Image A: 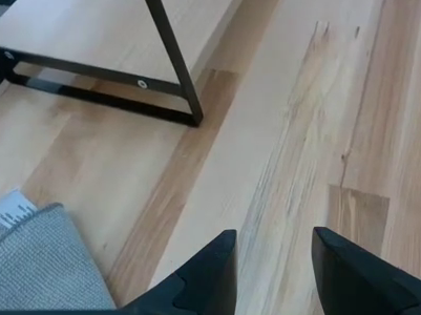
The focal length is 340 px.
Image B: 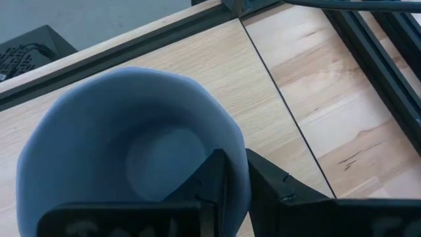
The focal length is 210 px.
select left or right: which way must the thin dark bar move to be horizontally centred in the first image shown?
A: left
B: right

B: right

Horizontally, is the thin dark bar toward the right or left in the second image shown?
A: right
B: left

A: right

